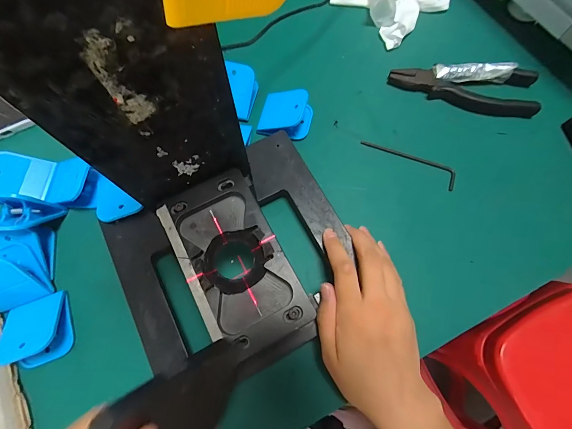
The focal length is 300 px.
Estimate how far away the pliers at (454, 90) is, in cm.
33.1
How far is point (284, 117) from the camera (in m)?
0.306
